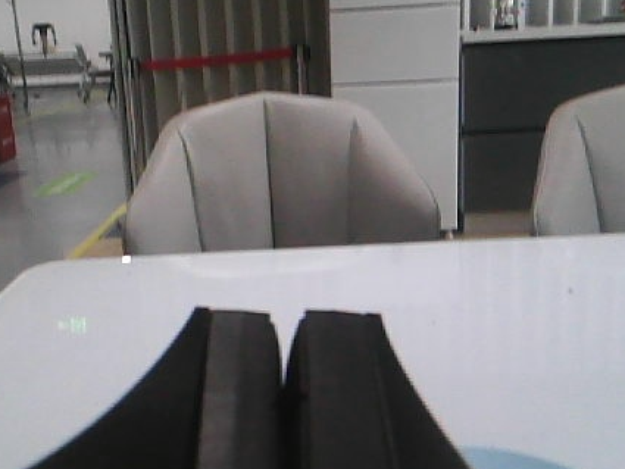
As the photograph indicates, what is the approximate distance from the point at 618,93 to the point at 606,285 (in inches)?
18.86

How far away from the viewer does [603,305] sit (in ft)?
2.34

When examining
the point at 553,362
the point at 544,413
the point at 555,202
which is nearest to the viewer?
the point at 544,413

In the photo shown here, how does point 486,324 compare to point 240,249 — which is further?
point 240,249

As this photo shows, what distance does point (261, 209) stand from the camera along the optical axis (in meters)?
1.18

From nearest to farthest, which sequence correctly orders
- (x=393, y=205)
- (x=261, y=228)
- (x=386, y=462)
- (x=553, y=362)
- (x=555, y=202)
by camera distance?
(x=386, y=462) → (x=553, y=362) → (x=555, y=202) → (x=393, y=205) → (x=261, y=228)

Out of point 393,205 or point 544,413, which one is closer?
point 544,413

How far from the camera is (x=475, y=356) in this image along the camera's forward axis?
0.62 meters

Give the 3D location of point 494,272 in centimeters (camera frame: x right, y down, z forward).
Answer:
(20.1, 4.2, 80.8)

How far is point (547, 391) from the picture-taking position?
1.831 feet

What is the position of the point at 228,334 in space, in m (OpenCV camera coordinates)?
(-0.012, 0.015, 0.108)

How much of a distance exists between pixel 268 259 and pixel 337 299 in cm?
15.9

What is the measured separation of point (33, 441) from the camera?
0.52 metres

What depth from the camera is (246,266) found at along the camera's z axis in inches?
33.86

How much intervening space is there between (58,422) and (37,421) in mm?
17

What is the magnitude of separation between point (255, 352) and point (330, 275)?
2.357 feet

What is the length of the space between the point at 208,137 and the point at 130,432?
109.2 cm

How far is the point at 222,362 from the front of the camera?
100mm

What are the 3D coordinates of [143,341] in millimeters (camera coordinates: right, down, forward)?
(-157, 99, 670)

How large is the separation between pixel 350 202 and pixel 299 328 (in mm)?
1043

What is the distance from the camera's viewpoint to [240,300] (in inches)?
29.94

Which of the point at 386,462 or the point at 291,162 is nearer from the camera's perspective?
the point at 386,462

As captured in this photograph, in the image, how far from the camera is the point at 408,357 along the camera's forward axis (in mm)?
620
